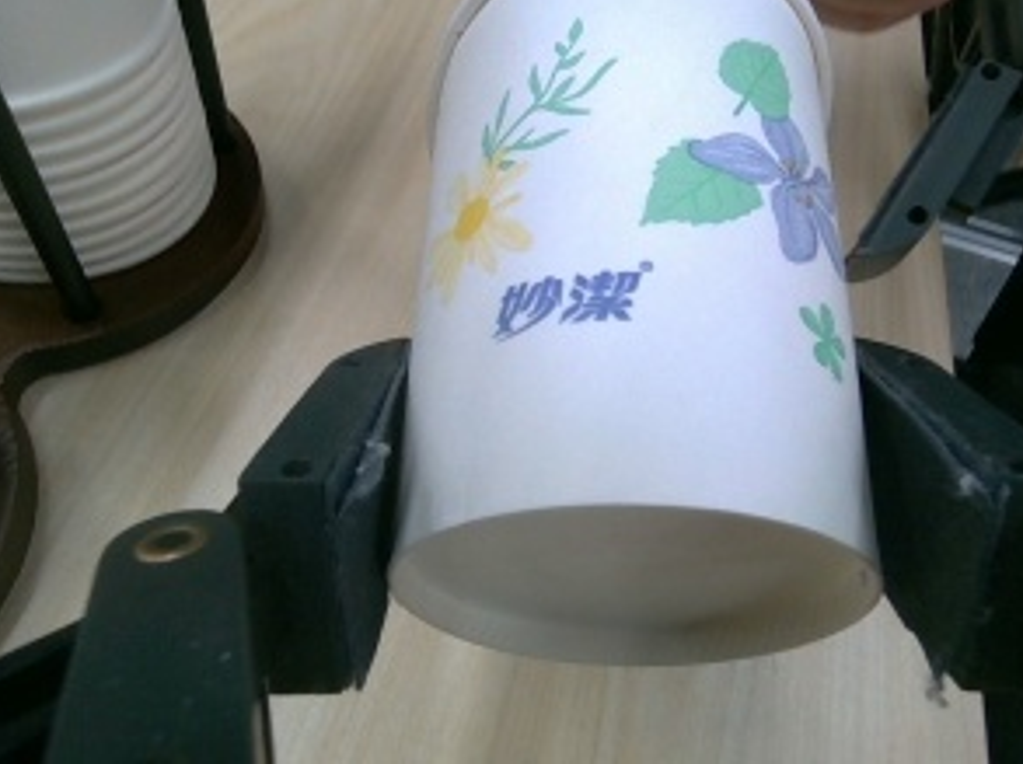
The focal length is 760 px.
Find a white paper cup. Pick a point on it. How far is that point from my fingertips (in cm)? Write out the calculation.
Where the fingertips would meet: pixel (617, 395), depth: about 11.4 cm
White paper cup: pixel (637, 507), depth: about 6.1 cm
Ahead = object depth - fingertip depth = 6.1 - 11.4 = -5.3 cm
Right of the fingertips: about -0.3 cm
Down from the fingertips: about 0.6 cm
Straight-line distance = sqrt(ahead^2 + right^2 + down^2) = sqrt((-5.3)^2 + (-0.3)^2 + 0.6^2) = 5.3 cm
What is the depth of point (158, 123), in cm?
17.1
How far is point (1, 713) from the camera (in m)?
0.059
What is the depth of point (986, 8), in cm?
13.8
